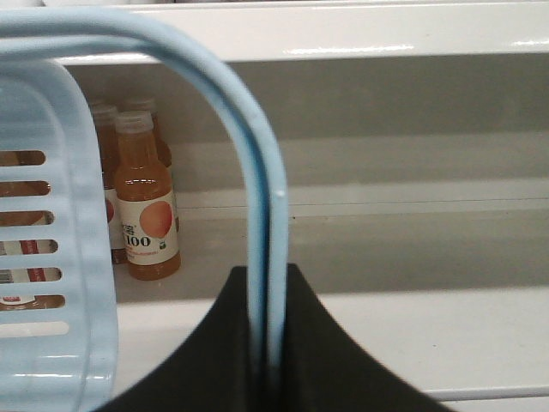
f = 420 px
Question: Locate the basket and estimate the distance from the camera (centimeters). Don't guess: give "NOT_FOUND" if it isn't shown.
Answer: [51, 257], 22.3 cm

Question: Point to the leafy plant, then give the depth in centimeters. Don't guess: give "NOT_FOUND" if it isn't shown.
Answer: NOT_FOUND

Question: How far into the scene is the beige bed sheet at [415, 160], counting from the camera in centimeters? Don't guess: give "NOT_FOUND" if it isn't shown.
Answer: NOT_FOUND

